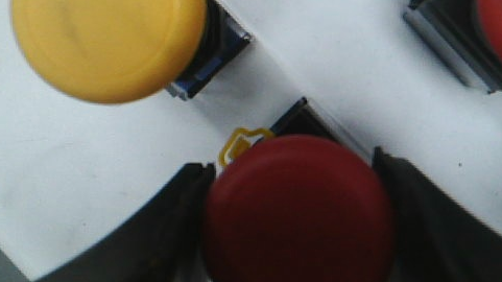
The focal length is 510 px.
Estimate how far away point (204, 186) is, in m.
0.110
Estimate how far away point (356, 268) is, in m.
0.097
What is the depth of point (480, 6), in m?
0.100
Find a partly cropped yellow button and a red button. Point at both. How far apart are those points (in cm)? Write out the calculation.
Partly cropped yellow button: pixel (110, 0), depth ≈ 9.9 cm
Red button: pixel (297, 232), depth ≈ 9.8 cm
Gap in the image plane ≈ 5.7 cm
Depth gap = 9.9 - 9.8 = 0.1 cm
Straight-line distance = sqrt(gap in the image plane^2 + depth gap^2) = sqrt(5.7^2 + 0.1^2) = 5.7 cm
